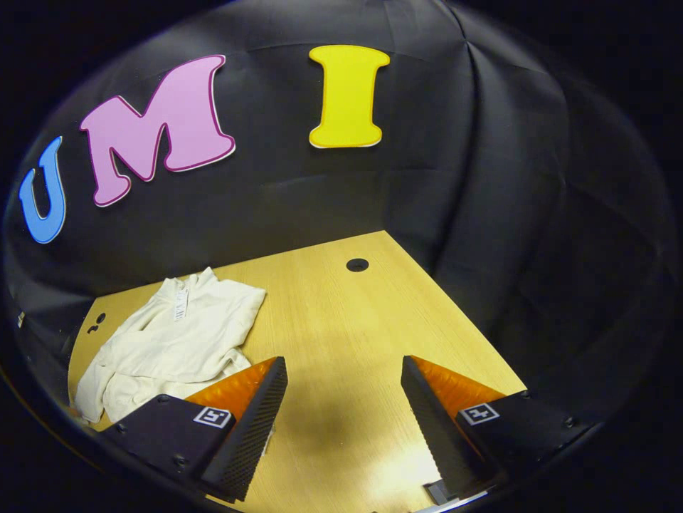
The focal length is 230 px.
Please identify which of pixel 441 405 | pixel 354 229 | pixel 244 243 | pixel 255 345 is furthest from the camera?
pixel 354 229

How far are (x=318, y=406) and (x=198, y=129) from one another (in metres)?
0.587

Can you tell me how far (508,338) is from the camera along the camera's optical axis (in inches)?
23.40

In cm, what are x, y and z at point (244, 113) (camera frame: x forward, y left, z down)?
(33.9, 18.8, -32.3)

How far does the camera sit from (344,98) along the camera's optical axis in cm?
38.2

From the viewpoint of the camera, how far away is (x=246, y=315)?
40.8 cm

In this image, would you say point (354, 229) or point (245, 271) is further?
point (354, 229)

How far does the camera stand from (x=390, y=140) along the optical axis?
1.606ft

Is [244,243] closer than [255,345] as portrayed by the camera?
No

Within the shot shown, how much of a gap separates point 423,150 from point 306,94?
1.142 ft

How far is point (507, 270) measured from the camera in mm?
573

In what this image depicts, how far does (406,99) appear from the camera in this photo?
0.423m

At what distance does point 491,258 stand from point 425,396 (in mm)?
668

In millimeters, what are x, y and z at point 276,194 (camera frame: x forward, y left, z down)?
(499, 150, -163)

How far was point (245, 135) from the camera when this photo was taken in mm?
370

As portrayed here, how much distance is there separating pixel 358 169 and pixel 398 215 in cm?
21.6

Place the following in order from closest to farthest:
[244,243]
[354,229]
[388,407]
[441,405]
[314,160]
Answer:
[441,405] → [388,407] → [314,160] → [244,243] → [354,229]

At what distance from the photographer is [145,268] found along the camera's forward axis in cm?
49.7

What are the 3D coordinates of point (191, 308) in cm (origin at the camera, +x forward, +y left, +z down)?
(43.9, 34.9, 13.6)

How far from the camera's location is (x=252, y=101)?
32.8cm

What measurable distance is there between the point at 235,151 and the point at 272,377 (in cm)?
45.7

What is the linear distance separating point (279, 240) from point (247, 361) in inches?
14.80

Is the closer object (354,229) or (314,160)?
(314,160)
